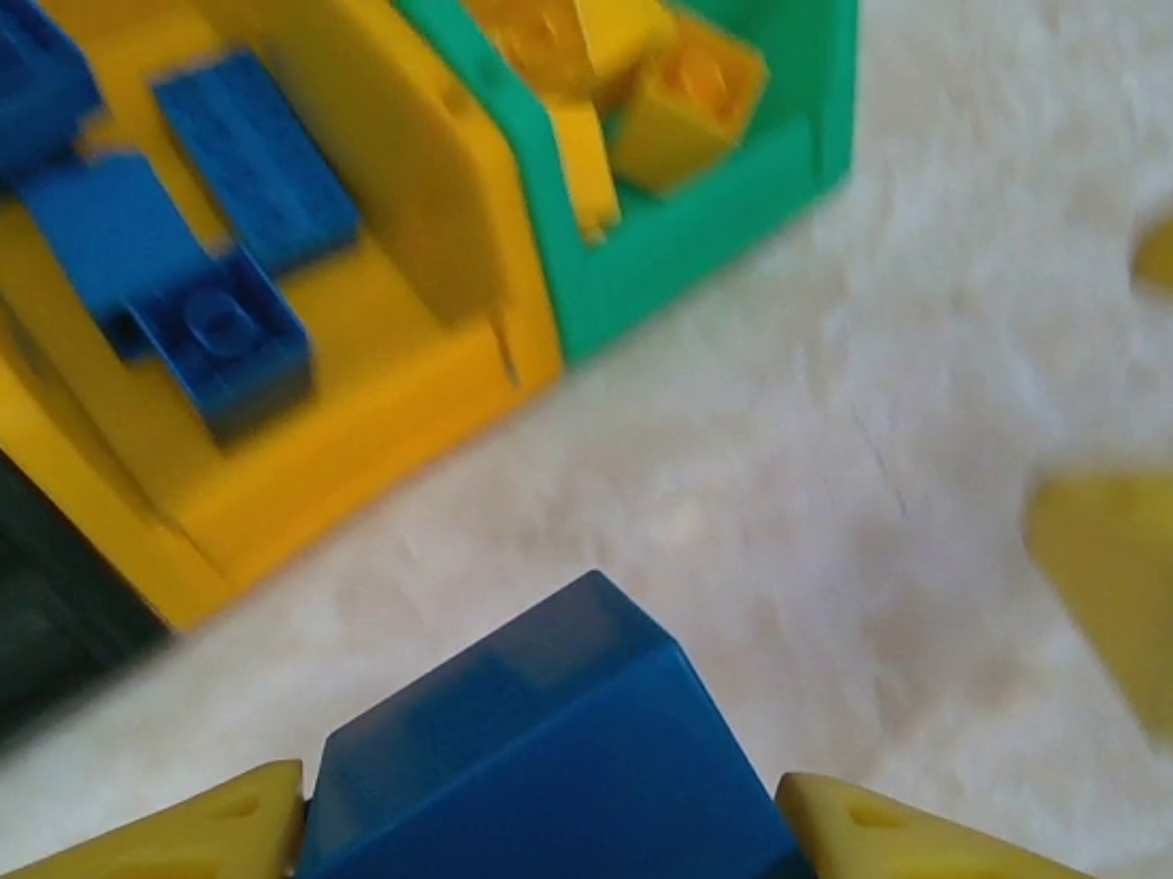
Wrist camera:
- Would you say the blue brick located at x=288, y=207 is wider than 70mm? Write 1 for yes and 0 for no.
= 0
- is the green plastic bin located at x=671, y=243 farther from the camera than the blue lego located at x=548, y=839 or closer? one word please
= farther
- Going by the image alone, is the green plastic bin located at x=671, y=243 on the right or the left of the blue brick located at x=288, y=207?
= right
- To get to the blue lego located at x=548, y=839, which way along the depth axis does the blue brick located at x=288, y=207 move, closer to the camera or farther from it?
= closer
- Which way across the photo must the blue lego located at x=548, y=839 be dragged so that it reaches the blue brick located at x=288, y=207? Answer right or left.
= left
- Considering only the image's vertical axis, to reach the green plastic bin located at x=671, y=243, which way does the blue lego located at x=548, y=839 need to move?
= up
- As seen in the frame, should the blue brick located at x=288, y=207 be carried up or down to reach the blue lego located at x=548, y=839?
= down
